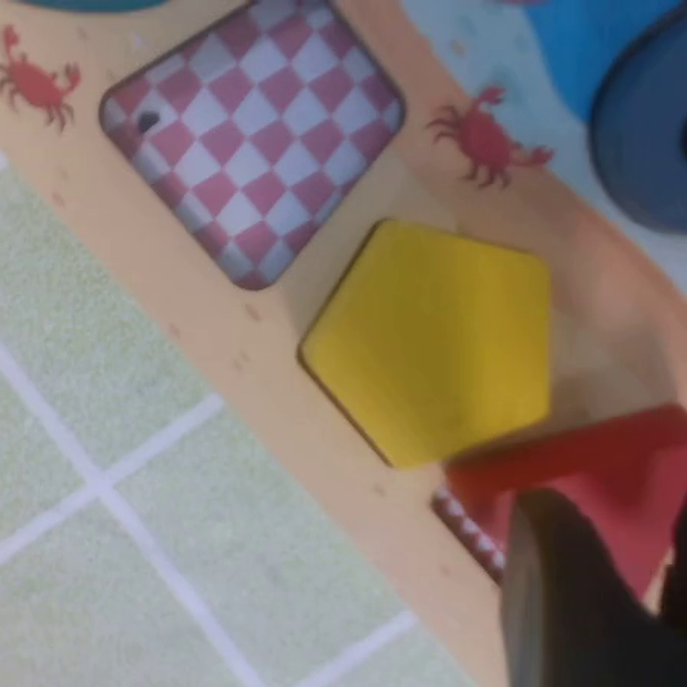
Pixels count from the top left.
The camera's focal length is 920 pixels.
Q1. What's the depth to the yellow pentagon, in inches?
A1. 5.4

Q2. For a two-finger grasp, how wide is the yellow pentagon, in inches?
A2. 1.4

